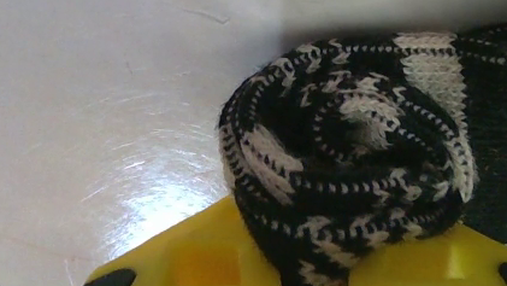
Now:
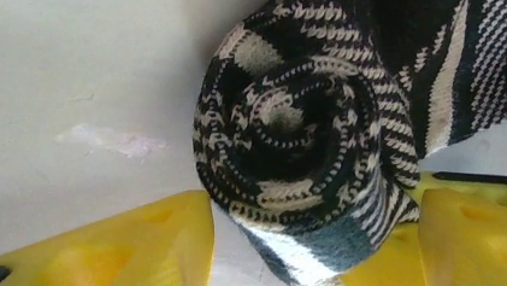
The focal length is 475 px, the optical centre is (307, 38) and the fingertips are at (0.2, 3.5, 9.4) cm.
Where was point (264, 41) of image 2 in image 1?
[459, 76]
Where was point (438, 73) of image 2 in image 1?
out of view
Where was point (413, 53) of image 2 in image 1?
out of view
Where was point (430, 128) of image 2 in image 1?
out of view
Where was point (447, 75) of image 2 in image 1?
out of view
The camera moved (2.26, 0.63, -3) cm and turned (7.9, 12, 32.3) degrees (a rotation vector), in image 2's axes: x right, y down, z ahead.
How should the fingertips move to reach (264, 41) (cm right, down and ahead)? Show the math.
In image 1: (459, 76)
Lens distortion: small
Corrected for the turn = (459, 76) rotated by (-7.9, -12, -32.3) degrees = (375, 79)
Disparity in x = 375 − 264 = 111 px
Pixels from centre = 375 − 307 = 68 px
Depth = (focal length × move right − pixels from centre × move ahead) ÷ disparity = (475 × 2.26 − 68 × (-3)) ÷ 111 = (1073.5 − (-204)) ÷ 111 = 1277.5 ÷ 111 = 11.5 cm
Right of the camera = (x − centre x) × depth ÷ focal length = (264 − 307) × 11.5 ÷ 475 = -1.0 cm
Down from the camera = (y − centre y) × depth ÷ focal length = (41 − 38) × 11.5 ÷ 475 = 0.1 cm
Offset = (right, down, depth) − fingertips = (-1.0, 0.1, 11.5) − (0.2, 3.5, 9.4) = (-1.2, -3.4, 2.1) cm
Between the fingers? no
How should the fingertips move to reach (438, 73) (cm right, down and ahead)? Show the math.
In image 1: out of view, so can't triangulate
Depth by eye ≈ 15.3 cm
Right of the camera = (x − centre x) × depth ÷ focal length = (438 − 307) × 15.3 ÷ 475 = 4.2 cm
Down from the camera = (y − centre y) × depth ÷ focal length = (73 − 38) × 15.3 ÷ 475 = 1.1 cm
Offset = (right, down, depth) − fingertips = (4.2, 1.1, 15.3) − (0.2, 3.5, 9.4) = (4.0, -2.4, 5.9) cm
Between the fingers? no
